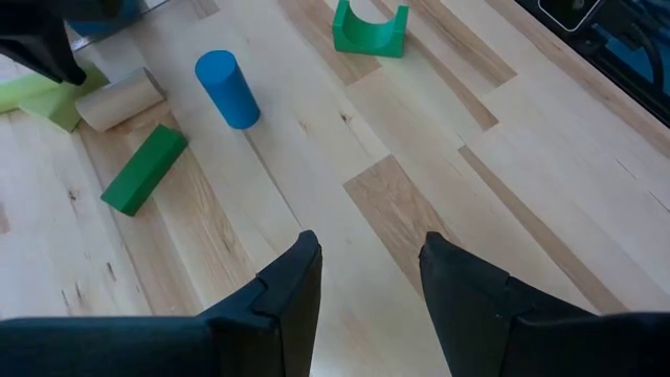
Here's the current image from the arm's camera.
> Identify whether the end effector should move up or down in the wrist image to point at the green arch block @ [361, 37].
Up, in the image.
> Please report the distance between the lens and the green arch block @ [361, 37]. Roughly is fine.
Somewhere near 0.29 m.
> Operator check: the blue cylinder @ [220, 74] left or right of TCP?
Pretty sure it's left.
> How far left/right, up/down and in/out from the fingertips is the light green block @ [31, 84]? Roughly is fine.
0.28 m to the left, 0.04 m up and 0.22 m forward in the hand's frame.
> Using the camera on my hand, how far up or down is the blue cylinder @ [220, 74] from where I point? Roughly is fine.
Around 0.05 m up, I think.
